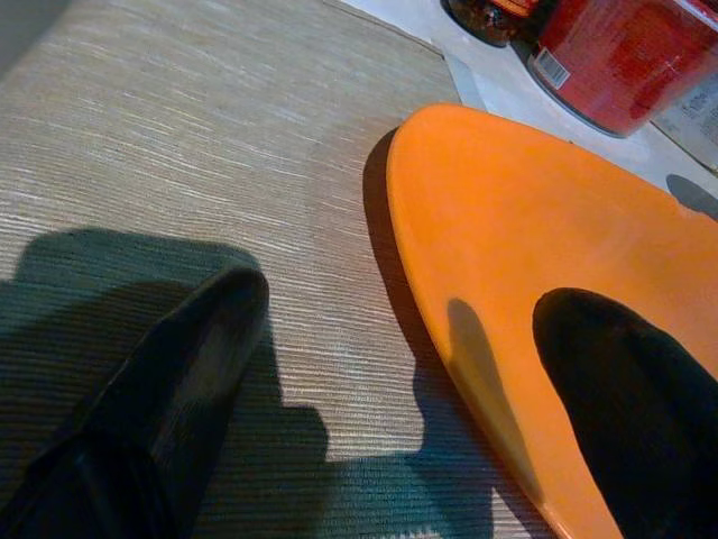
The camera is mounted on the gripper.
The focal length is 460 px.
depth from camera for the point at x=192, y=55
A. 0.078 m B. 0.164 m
B.
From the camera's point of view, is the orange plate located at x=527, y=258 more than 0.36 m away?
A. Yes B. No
B.
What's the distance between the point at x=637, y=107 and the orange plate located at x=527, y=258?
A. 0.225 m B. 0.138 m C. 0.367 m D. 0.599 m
A.
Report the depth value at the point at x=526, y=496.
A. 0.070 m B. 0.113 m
B.
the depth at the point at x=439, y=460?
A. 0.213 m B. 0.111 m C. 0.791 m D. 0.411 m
B.
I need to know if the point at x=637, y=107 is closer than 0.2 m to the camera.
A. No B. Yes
A.
